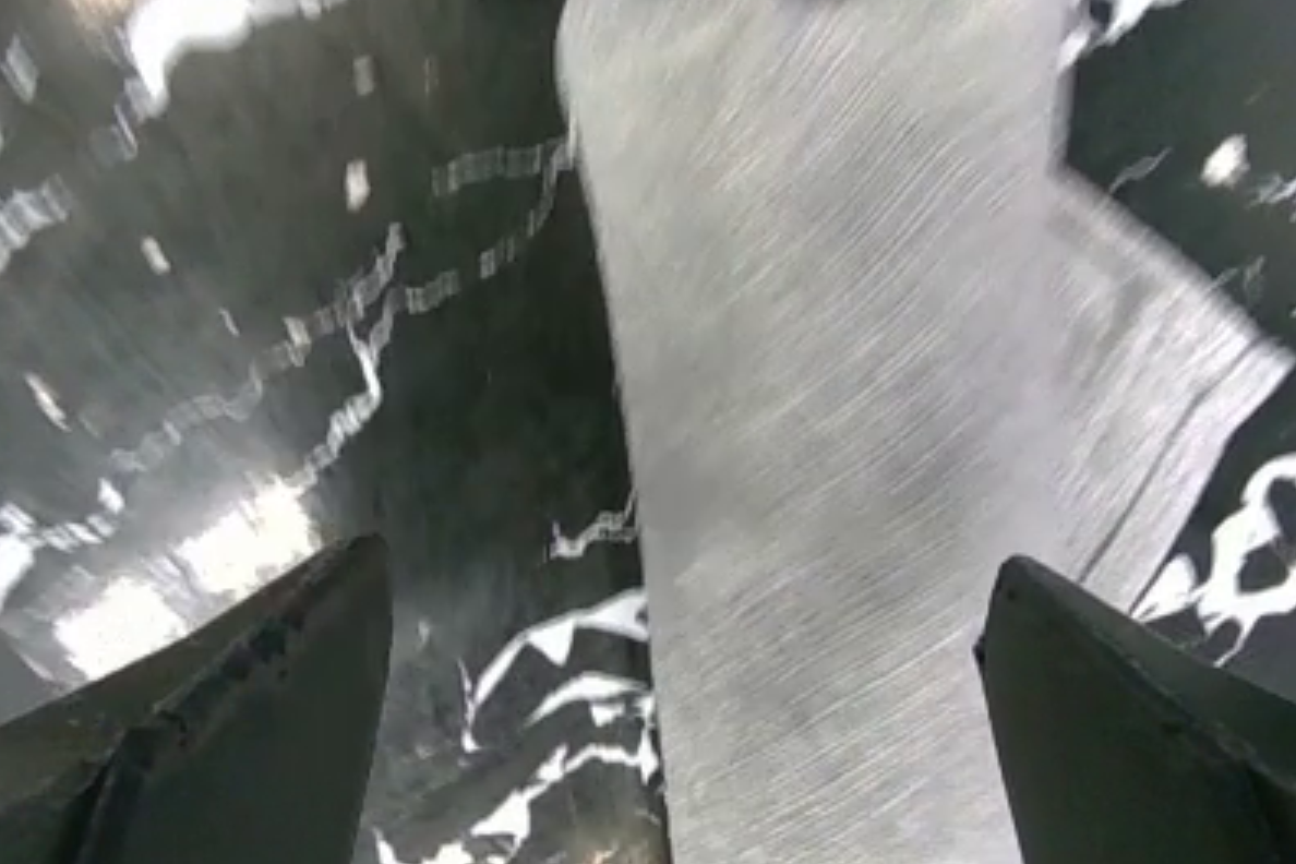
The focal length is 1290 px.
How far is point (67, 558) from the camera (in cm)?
19.0
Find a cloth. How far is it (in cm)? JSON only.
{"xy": [911, 364], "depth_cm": 19.4}
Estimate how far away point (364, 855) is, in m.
0.207
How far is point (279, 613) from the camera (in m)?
0.122
